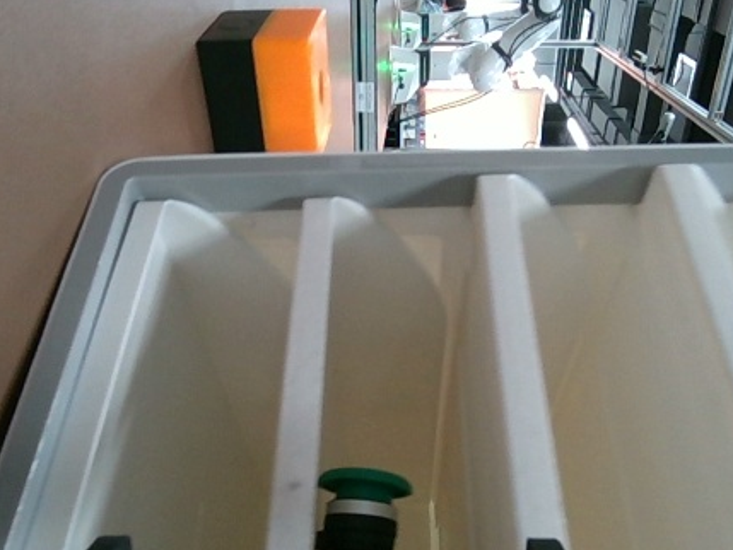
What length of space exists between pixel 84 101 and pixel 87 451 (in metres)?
0.13

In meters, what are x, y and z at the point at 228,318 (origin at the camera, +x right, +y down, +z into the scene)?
(-0.063, 0.020, 0.301)

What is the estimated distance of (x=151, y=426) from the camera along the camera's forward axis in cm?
24.1

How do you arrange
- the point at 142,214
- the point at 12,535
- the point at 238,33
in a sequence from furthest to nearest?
the point at 238,33 > the point at 142,214 > the point at 12,535

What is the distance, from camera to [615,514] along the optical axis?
0.26 meters

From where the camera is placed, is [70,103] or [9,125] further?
[70,103]

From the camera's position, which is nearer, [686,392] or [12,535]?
[12,535]

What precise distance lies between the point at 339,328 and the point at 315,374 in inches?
3.20

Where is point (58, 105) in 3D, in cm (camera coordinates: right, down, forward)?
(-10.7, -5.9, 23.5)

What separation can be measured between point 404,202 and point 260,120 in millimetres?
169

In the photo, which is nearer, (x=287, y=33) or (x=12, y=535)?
(x=12, y=535)

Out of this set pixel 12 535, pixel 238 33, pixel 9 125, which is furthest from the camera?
pixel 238 33

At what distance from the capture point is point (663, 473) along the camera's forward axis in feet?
0.75

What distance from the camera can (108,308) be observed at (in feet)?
0.75

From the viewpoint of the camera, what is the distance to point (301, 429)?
0.668ft

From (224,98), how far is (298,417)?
0.842 ft

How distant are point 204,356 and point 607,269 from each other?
7.25 inches

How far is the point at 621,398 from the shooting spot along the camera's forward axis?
0.883ft

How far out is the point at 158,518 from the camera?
24.0cm

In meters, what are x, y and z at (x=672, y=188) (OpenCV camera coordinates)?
(0.114, -0.032, 0.248)

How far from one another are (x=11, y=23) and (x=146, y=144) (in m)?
0.10

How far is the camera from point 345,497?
25.1cm

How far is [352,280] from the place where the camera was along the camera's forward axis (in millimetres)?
285
